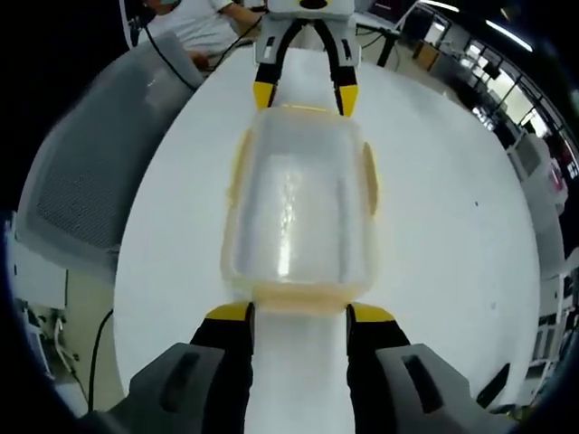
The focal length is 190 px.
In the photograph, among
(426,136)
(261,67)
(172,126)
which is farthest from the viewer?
(426,136)

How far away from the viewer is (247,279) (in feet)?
0.543

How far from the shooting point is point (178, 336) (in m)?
0.146

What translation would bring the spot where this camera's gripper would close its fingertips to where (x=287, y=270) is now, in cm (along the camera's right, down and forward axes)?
(-2.0, -1.0, 3.8)

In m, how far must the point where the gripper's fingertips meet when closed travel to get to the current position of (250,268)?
0.069

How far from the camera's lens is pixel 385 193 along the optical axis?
23.3cm

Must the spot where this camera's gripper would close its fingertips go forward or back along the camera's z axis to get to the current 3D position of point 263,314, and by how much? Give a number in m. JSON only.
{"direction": "forward", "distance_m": 0.040}

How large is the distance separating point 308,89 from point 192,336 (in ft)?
1.396

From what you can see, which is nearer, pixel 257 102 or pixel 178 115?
pixel 257 102

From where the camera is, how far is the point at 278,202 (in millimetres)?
197

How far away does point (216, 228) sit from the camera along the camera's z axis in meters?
0.195

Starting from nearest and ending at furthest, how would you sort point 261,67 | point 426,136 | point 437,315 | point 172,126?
point 261,67, point 437,315, point 172,126, point 426,136

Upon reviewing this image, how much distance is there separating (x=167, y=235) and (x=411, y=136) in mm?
418

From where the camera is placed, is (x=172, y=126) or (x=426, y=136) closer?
(x=172, y=126)

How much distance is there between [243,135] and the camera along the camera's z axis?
24.6cm

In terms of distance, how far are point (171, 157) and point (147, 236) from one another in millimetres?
119

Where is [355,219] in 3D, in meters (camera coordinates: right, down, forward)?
(0.062, 0.000, 0.196)

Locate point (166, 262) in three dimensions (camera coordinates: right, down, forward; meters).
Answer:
(-0.147, 0.048, 0.173)

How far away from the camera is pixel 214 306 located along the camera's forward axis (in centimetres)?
16.5

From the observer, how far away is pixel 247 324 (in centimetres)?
8.0

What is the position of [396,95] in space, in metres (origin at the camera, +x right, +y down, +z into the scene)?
(0.246, -0.309, 0.355)

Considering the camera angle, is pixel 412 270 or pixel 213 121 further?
pixel 213 121

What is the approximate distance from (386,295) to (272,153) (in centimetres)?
21.6

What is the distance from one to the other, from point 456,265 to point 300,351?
9.65 inches

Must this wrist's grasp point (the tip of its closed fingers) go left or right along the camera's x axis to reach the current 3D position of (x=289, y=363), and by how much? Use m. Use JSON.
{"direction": "left", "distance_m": 0.019}

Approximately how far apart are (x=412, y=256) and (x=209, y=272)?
235mm

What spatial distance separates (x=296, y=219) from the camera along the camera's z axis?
0.621ft
